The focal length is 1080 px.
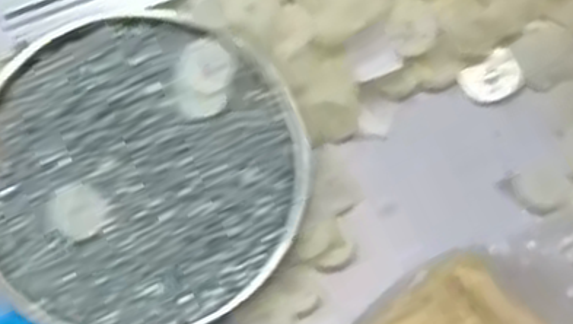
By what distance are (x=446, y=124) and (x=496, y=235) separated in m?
0.052

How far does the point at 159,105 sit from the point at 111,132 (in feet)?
0.075

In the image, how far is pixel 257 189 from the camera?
0.435 m

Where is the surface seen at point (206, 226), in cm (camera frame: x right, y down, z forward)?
(-3.3, 2.6, 43.6)

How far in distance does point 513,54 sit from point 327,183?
94 mm

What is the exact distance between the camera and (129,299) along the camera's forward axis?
42.7 centimetres

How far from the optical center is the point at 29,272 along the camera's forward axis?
1.404 ft

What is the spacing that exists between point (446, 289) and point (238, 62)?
124 mm

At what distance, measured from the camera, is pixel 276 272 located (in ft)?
1.412

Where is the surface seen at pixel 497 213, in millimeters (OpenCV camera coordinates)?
(86, 21, 450)

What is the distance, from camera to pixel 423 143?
1.515 feet

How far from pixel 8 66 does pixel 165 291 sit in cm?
11.7

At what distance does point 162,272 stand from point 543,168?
6.39 inches

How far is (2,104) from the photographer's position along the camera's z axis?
17.53 inches

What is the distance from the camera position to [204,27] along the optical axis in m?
0.447

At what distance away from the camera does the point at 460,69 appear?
0.468m

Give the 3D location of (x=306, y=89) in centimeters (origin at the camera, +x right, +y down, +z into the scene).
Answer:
(0.8, -3.0, 45.2)

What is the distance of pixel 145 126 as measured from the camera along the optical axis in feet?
1.454
